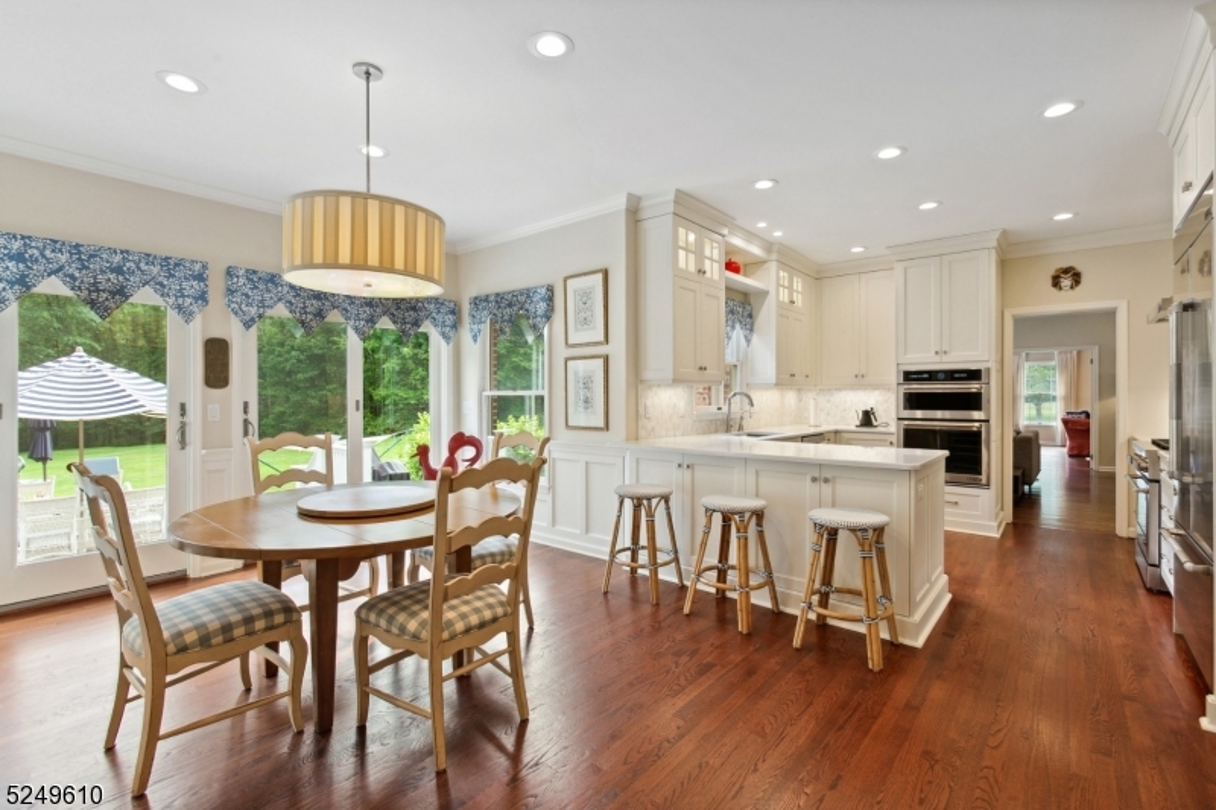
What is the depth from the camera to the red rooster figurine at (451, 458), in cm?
259.8
